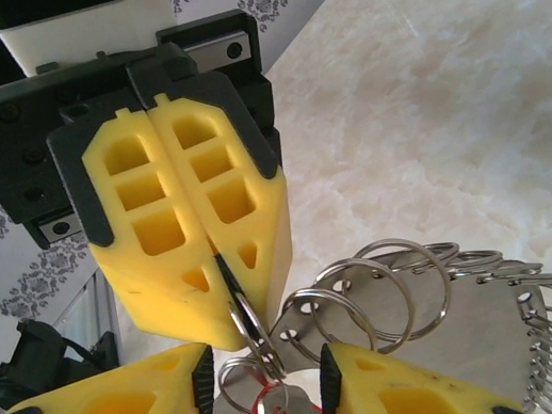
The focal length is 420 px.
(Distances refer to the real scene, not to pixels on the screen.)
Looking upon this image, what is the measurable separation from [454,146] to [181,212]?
31.7cm

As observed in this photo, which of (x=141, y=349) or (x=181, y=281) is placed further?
(x=141, y=349)

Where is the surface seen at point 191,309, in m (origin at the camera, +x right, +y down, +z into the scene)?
(-0.019, 0.023, 0.093)

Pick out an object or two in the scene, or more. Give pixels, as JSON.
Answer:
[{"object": "keyring", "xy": [426, 318]}]

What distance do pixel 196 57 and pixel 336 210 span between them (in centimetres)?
29.2

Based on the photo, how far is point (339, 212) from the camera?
41.4cm

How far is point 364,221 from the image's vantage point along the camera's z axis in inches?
15.12

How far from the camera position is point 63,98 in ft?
0.395

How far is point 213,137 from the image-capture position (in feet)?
0.379

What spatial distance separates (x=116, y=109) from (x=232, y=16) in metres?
0.058

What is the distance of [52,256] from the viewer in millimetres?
741

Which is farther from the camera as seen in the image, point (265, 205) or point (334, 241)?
point (334, 241)

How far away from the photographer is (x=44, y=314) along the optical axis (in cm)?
77.0

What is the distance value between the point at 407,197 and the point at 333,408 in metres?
0.306

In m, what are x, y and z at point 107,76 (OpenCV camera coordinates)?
(-0.050, -0.039, 0.123)

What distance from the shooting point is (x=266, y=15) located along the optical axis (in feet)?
2.447

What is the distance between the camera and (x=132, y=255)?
0.309 ft
